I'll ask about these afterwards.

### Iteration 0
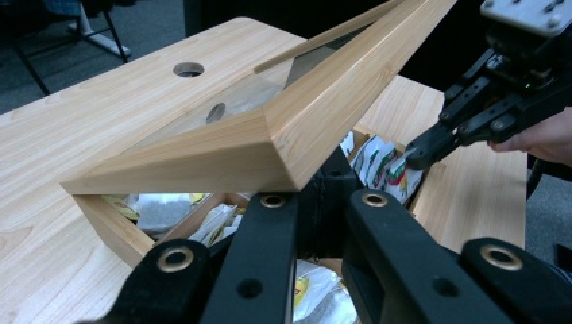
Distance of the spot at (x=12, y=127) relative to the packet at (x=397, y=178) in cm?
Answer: The packet at (x=397, y=178) and the spot at (x=12, y=127) sit about 44.6 cm from each other.

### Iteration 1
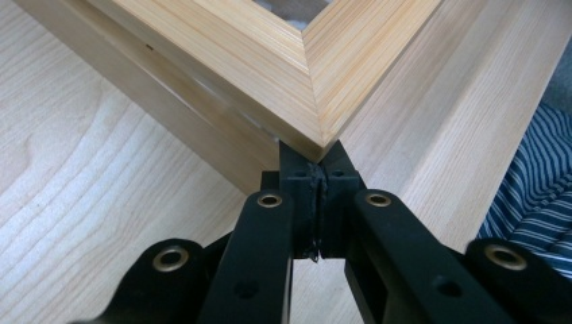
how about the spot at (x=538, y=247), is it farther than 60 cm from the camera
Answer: No.
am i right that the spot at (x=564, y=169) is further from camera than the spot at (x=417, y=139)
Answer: Yes.
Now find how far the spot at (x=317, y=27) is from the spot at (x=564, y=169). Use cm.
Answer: The distance from the spot at (x=564, y=169) to the spot at (x=317, y=27) is 37.1 cm.
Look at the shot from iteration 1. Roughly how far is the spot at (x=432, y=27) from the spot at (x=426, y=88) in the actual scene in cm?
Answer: As the crow flies, the spot at (x=432, y=27) to the spot at (x=426, y=88) is 5.9 cm.
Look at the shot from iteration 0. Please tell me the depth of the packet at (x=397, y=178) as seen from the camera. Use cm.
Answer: The camera sees the packet at (x=397, y=178) at a depth of 26.6 cm.
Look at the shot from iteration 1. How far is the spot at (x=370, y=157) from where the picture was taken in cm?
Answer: The spot at (x=370, y=157) appears at a camera distance of 20.3 cm.
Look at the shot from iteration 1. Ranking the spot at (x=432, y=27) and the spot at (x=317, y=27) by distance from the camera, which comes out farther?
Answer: Between the spot at (x=432, y=27) and the spot at (x=317, y=27), the object deeper in the scene is the spot at (x=432, y=27).
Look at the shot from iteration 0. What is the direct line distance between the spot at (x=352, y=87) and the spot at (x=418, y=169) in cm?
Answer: The estimated distance from the spot at (x=418, y=169) to the spot at (x=352, y=87) is 18.1 cm.
